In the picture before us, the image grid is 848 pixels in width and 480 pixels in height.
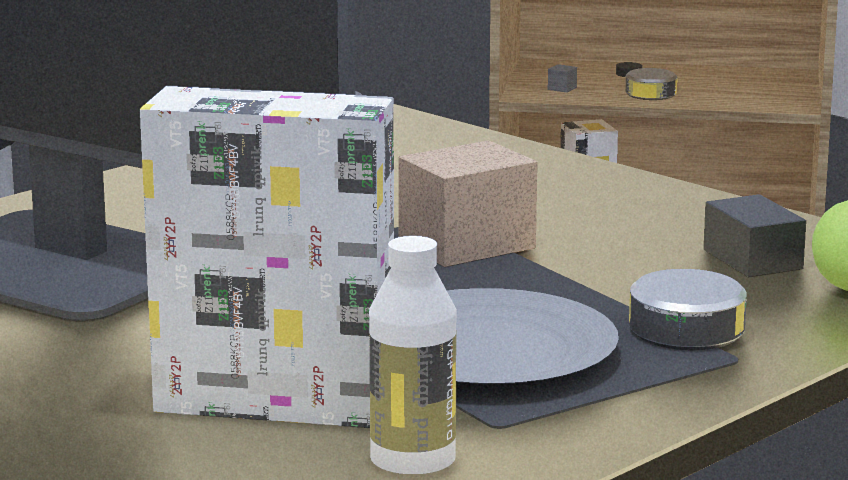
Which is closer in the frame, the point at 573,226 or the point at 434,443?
the point at 434,443

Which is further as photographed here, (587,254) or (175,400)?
(587,254)

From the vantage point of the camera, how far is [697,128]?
149.14 inches

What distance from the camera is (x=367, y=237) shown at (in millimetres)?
1382

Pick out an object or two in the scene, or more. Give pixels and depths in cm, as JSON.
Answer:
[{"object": "bottle", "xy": [412, 363], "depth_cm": 133.4}]

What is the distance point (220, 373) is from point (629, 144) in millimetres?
2450

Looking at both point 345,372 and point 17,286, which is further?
point 17,286

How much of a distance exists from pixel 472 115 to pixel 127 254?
2.827m

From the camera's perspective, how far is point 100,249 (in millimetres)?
1725

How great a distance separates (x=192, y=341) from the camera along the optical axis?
142.8 cm

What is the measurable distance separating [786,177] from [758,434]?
237.2 cm

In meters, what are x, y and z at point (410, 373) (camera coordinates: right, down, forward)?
(-0.008, 0.083, 1.336)

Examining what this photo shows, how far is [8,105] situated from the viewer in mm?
1699

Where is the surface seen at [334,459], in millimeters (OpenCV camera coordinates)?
(-57, 141, 1379)

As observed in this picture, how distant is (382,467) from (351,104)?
0.234 metres

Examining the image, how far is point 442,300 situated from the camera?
133.7 cm

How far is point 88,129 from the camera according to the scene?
1.658m

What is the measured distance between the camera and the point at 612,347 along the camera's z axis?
1512 mm
